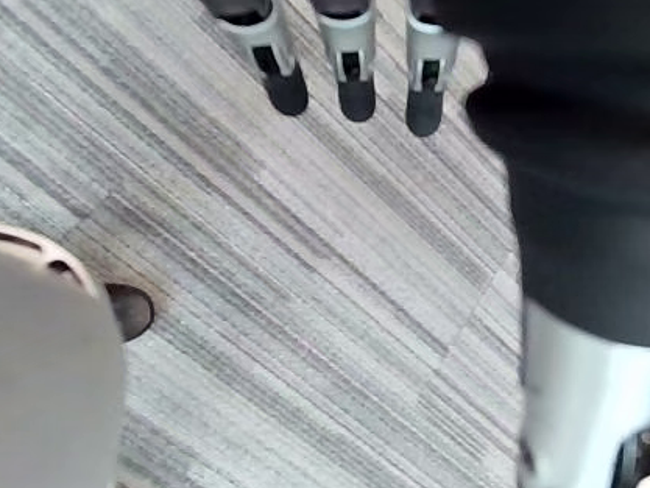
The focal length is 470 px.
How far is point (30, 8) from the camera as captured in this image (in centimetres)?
53.3

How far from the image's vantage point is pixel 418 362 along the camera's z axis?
64.9cm

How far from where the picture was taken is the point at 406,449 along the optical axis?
25.17 inches

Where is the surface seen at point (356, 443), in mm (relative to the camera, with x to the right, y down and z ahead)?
(42, 254, 623)

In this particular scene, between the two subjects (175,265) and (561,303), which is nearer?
(561,303)

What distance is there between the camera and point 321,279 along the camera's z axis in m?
0.61

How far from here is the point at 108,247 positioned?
0.55 m

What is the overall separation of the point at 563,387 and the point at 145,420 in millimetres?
507

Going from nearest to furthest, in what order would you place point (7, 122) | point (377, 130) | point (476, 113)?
1. point (476, 113)
2. point (7, 122)
3. point (377, 130)

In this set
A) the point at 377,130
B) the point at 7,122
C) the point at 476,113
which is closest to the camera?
the point at 476,113

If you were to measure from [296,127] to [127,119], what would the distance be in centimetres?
19.0

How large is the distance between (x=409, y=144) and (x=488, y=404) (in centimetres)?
39.5

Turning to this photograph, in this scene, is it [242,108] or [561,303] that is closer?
[561,303]

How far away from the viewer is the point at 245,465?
0.59 metres

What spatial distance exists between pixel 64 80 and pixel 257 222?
0.826ft

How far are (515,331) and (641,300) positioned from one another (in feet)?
2.00

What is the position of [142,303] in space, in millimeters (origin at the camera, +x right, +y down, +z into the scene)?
(-195, 63, 555)

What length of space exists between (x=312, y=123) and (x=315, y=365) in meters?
0.31

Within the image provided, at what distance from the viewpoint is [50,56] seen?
53.7 cm

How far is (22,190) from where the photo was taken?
1.743 feet

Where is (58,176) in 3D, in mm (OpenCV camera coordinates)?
(-277, -72, 540)

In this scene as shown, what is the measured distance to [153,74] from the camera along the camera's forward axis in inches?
22.17

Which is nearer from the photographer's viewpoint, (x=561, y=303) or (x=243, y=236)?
(x=561, y=303)
